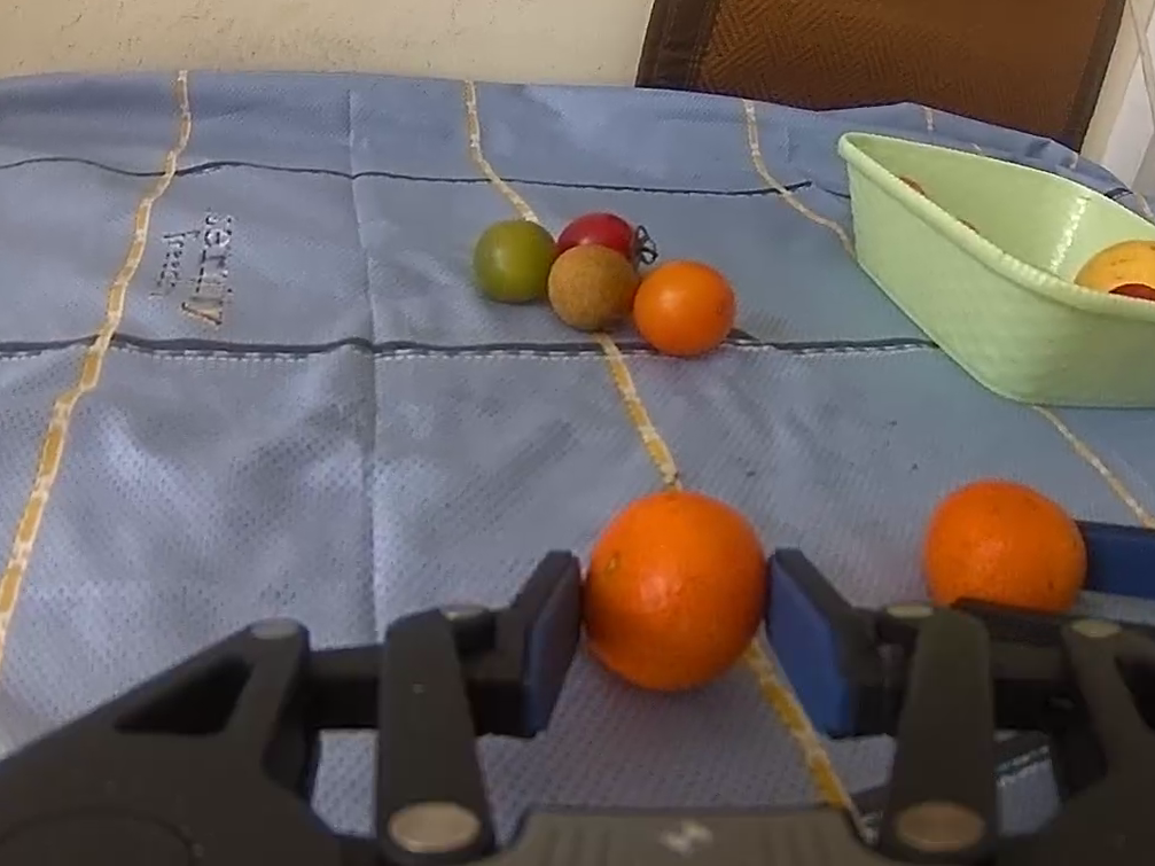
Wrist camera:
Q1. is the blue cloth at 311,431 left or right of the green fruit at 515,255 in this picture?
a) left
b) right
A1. a)

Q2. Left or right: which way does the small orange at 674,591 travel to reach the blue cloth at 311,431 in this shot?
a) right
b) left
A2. b)

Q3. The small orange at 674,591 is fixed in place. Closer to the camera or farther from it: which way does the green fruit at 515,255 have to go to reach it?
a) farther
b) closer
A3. b)

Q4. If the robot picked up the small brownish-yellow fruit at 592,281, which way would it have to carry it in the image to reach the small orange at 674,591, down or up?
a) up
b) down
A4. b)

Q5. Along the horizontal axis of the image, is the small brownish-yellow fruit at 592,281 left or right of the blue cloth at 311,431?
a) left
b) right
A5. b)

